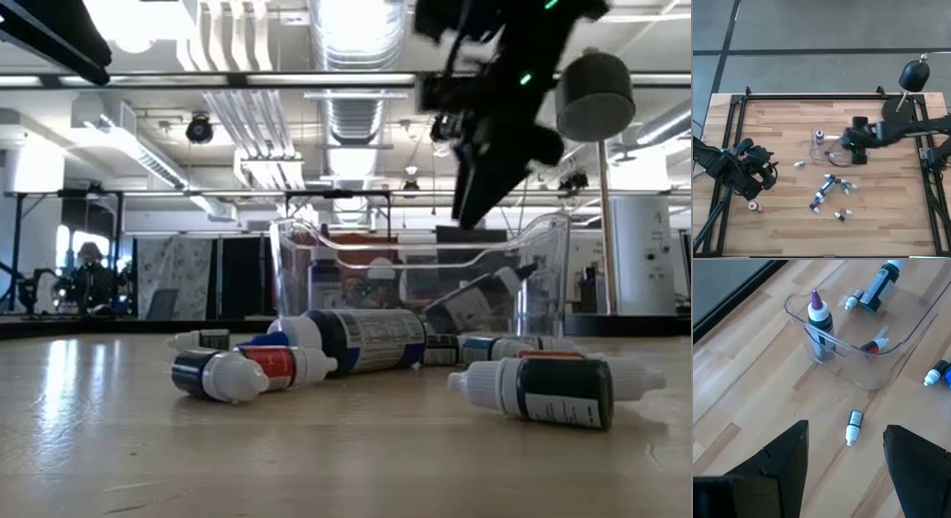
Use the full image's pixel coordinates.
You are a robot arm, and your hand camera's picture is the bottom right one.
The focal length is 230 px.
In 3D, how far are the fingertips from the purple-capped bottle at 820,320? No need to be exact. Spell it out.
twenty-two centimetres
